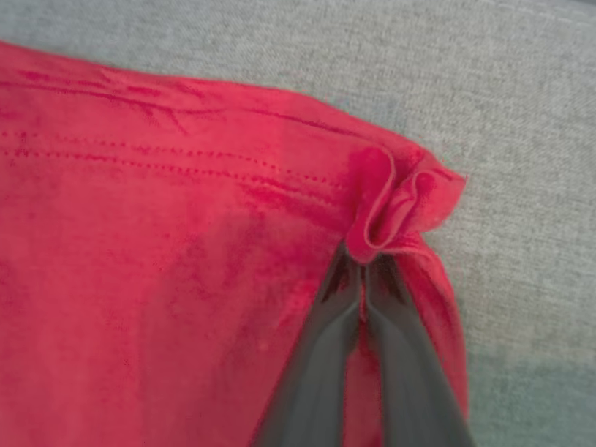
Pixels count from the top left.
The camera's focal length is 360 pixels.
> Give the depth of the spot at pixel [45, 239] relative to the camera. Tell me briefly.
Maybe 10.9 cm.
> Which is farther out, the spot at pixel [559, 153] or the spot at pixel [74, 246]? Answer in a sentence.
The spot at pixel [74, 246] sits farther back.
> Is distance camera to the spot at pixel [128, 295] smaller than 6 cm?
no
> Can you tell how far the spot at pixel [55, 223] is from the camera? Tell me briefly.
10.9 cm.
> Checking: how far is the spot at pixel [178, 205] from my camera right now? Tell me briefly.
10.7 cm.
